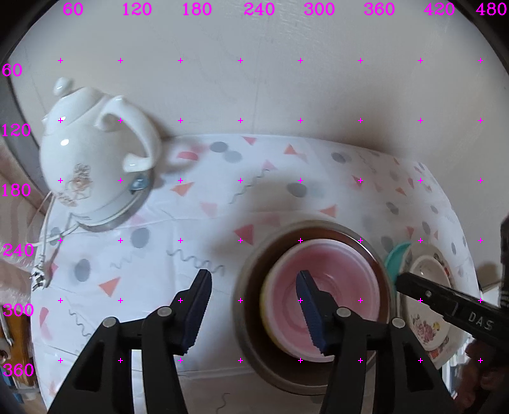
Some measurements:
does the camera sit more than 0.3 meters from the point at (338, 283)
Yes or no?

No

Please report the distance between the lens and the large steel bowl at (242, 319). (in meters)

About 0.143 meters

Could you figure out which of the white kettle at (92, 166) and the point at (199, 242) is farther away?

The point at (199, 242)

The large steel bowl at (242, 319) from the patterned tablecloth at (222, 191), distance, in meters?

About 0.175 meters

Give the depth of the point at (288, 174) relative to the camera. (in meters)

About 0.302 meters

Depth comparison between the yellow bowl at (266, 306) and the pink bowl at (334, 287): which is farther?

The pink bowl

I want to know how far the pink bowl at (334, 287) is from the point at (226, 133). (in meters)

About 0.313 meters

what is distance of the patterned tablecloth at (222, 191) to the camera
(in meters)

About 0.267 meters

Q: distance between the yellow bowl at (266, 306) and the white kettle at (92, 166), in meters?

About 0.221 meters

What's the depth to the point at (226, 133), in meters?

About 0.340 meters

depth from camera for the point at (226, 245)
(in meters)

About 0.227 meters

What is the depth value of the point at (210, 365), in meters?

About 0.154 meters

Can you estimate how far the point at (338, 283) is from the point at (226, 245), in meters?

About 0.139 meters

